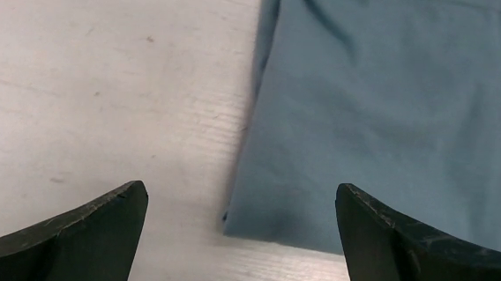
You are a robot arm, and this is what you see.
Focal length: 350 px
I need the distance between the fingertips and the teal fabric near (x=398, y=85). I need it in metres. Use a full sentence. The gap between the jaw tips and the teal fabric near (x=398, y=85) is about 0.13 m.
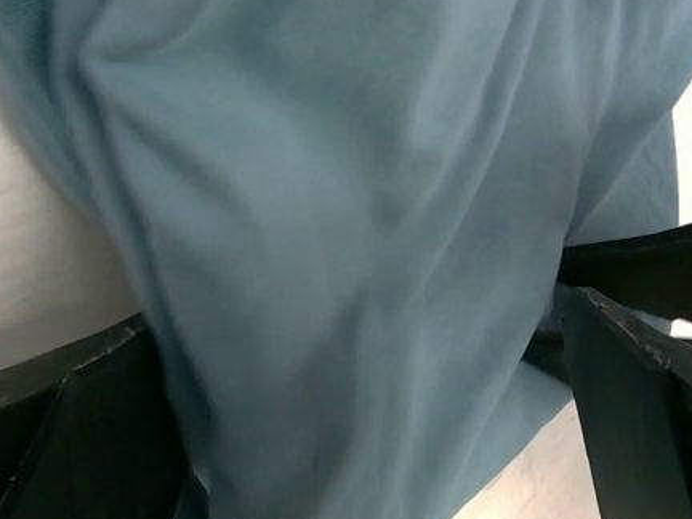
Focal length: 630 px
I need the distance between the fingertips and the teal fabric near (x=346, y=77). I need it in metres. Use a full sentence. The gap between the jaw tips and the teal fabric near (x=346, y=77) is about 0.05 m.
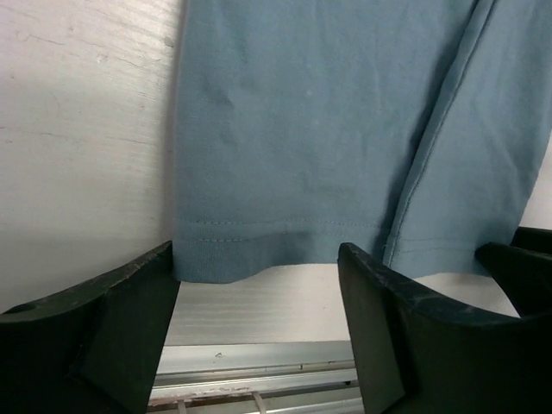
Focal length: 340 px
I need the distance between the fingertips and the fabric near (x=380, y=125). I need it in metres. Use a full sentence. The gap between the jaw tips and the fabric near (x=380, y=125) is about 0.09 m.
